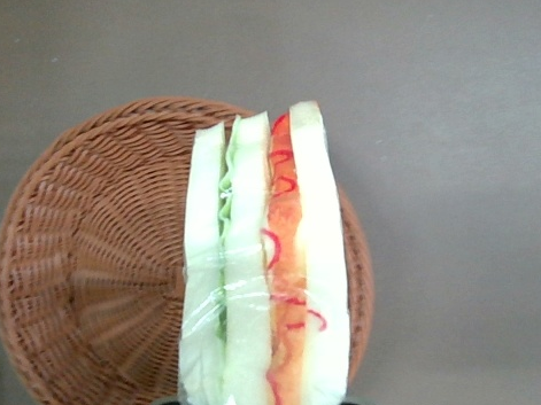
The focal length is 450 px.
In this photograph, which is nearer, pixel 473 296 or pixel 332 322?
pixel 332 322

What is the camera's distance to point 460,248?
36.9cm

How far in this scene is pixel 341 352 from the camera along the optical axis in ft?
0.370

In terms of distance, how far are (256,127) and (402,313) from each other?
0.914 ft

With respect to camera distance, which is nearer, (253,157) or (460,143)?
(253,157)

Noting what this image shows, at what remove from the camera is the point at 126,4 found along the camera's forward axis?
15.46 inches

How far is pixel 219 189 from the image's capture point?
0.141 metres

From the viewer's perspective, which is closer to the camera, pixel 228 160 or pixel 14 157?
pixel 228 160

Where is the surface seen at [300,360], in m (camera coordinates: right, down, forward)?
(0.007, 0.040, 0.109)

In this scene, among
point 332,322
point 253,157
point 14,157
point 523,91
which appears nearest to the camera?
point 332,322

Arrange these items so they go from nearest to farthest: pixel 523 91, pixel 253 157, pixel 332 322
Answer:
pixel 332 322, pixel 253 157, pixel 523 91

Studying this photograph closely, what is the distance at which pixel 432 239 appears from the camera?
37.1cm

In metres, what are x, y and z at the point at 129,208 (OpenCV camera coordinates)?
(-0.116, 0.005, 0.379)

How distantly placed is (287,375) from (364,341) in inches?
9.22

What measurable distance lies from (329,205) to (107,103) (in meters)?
0.317

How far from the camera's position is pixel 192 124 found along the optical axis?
0.339 meters

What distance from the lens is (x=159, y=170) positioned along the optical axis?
37.9cm

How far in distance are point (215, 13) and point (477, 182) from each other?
261mm

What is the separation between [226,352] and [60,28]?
1.246 feet

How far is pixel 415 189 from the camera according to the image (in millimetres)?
371

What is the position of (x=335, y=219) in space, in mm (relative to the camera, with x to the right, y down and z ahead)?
(20, 5, 132)

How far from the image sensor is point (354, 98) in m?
0.374

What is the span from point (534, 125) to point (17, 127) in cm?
44.0
